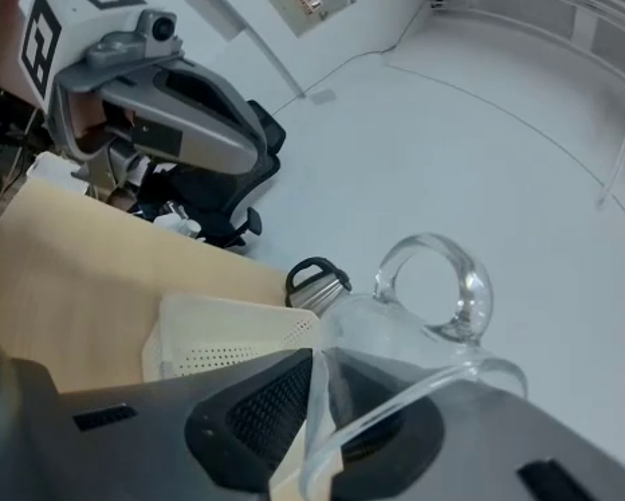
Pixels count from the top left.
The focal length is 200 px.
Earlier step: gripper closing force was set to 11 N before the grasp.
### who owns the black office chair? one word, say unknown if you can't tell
Unknown

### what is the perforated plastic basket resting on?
It's on the light wood table.

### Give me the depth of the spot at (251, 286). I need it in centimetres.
61.1 cm

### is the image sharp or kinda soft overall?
It's a bit soft and blurry overall.

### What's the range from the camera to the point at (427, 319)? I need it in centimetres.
68.5 cm

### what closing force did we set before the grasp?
The closing force was set to 11 N.

